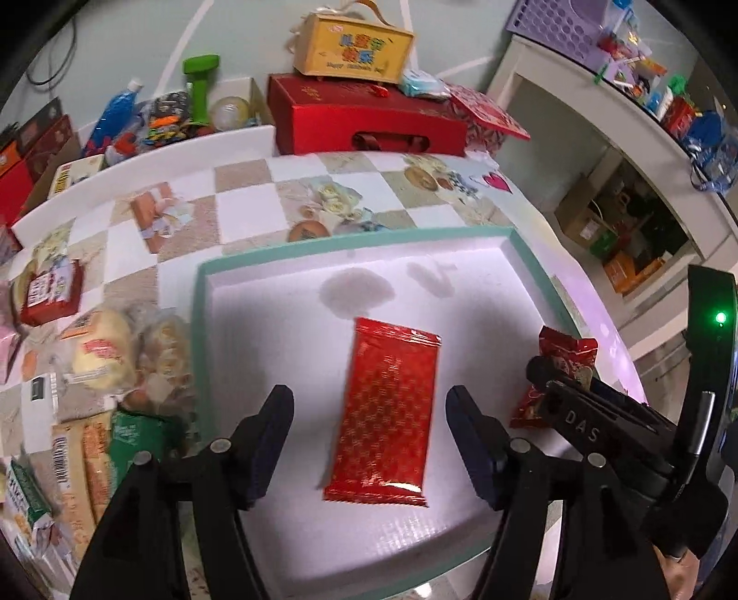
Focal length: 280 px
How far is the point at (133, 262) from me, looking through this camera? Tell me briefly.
18.1 centimetres.
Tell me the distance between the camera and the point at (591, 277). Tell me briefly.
Maybe 117.8 centimetres.
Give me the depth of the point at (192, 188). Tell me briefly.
22.5 centimetres from the camera.
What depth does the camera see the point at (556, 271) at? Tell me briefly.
Close to 29.1 centimetres.
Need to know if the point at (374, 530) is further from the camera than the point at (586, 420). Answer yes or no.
yes
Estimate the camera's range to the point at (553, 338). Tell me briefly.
Looks like 16.9 centimetres.
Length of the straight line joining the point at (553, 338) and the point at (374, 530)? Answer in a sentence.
The distance is about 17.3 centimetres.
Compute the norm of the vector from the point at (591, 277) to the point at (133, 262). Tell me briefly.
Roughly 174.6 centimetres.
